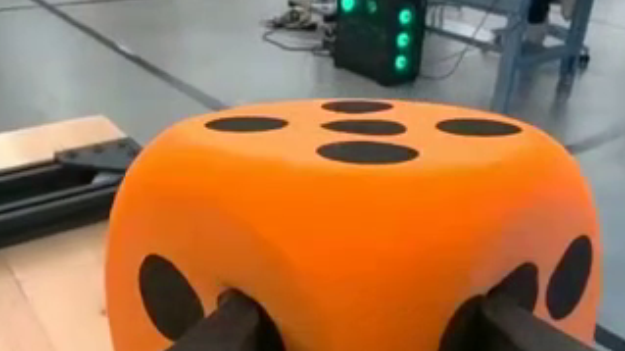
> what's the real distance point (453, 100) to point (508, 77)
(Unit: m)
0.28
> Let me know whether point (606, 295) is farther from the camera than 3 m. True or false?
false
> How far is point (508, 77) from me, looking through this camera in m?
3.09
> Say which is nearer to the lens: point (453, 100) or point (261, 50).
point (453, 100)
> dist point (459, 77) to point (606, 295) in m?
1.84
